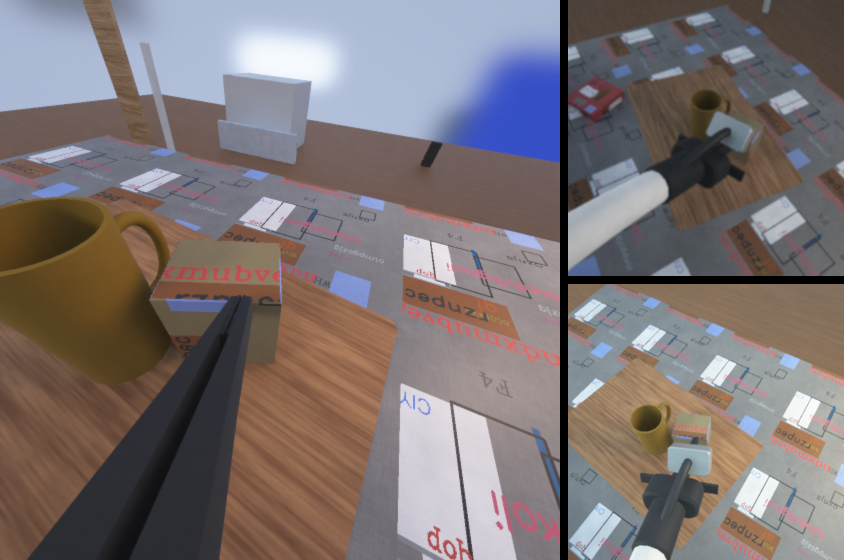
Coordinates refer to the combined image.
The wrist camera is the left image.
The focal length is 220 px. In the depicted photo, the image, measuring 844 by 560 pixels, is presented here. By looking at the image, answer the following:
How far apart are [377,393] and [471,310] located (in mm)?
161

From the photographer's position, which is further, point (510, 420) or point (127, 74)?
point (127, 74)

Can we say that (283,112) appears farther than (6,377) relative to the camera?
Yes

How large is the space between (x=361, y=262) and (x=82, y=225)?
27.5 centimetres

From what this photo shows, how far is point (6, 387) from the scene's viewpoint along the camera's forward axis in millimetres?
158

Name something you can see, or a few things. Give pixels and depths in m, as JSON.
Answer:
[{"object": "box", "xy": [212, 283], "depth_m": 0.130}, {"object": "mug", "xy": [81, 286], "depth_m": 0.104}]

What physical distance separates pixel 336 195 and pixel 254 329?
0.36 meters

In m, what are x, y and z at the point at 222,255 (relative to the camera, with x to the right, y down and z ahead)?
(-0.039, -0.017, 0.148)

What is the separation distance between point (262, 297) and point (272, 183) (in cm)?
37.1

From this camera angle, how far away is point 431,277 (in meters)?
0.28

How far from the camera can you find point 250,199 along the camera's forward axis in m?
0.38

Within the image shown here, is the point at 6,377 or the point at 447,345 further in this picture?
the point at 447,345

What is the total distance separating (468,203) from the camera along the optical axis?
1.89m

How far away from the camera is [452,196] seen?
196.8 centimetres

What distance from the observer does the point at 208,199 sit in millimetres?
372

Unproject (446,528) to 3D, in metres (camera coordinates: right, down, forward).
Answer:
(0.096, 0.143, 0.126)

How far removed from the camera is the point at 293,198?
1.304ft

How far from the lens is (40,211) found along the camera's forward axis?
0.412ft
